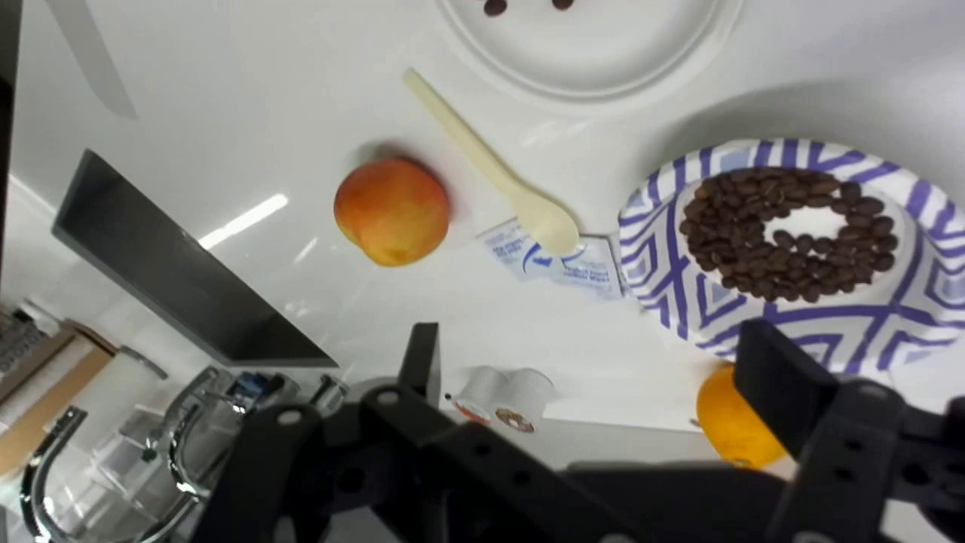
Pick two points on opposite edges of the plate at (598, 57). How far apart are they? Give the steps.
Real size ≈ 12.1 cm
Opposite edges: (463, 56), (714, 56)
Size in pixels = 714 - 463 = 251 px
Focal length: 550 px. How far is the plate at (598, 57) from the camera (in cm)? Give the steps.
Depth = focal length × real size / size in pixels = 550 × 12.1 / 251 = 26.5 cm
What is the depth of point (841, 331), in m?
0.290
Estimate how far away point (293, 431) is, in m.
0.103
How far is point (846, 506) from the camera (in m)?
0.076
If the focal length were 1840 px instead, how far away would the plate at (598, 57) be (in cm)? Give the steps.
Depth = focal length × real size / size in pixels = 1840 × 12.1 / 251 = 88.7 cm
